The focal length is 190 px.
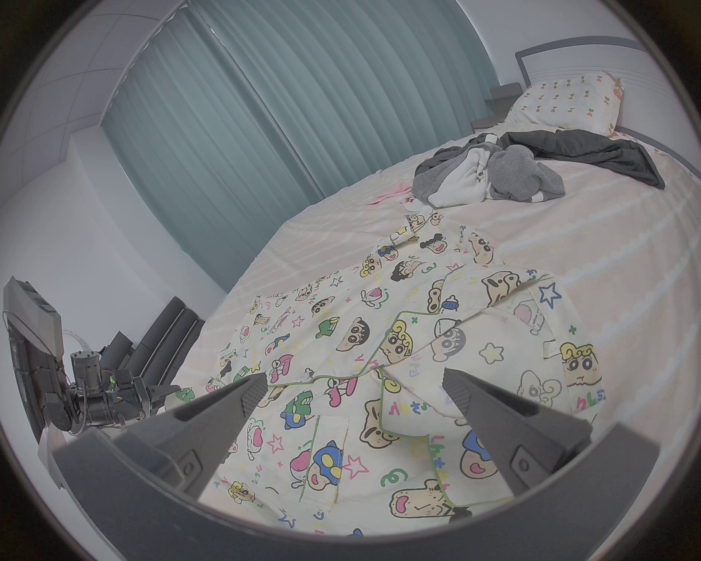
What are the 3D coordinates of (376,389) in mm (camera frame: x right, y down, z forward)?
(27, 110, 175)

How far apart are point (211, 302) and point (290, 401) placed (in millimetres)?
2263

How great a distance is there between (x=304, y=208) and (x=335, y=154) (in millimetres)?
502

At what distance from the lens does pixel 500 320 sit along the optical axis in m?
0.16

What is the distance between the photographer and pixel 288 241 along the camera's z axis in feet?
2.76

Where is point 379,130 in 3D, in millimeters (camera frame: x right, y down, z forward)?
(211, -1072, 1117)

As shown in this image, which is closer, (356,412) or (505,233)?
(356,412)

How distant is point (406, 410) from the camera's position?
14.1 centimetres

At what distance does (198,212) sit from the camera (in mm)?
1458

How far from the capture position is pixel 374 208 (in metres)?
0.58

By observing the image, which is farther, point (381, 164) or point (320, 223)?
point (381, 164)

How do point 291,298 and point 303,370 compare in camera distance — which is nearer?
point 303,370

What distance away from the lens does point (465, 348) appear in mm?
162

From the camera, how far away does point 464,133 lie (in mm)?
1110

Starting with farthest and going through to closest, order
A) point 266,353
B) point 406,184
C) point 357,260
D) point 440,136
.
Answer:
1. point 440,136
2. point 406,184
3. point 357,260
4. point 266,353

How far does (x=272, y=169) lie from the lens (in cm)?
129.9

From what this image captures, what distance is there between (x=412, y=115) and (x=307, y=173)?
2.927 feet

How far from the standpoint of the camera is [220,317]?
2.003 ft

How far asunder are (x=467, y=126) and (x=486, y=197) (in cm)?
144.3

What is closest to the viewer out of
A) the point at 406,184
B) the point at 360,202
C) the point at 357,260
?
the point at 357,260

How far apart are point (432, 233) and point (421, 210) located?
82mm

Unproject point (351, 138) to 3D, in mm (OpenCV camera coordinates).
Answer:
(10, -1017, 1159)

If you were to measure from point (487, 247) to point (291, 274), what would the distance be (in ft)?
1.54
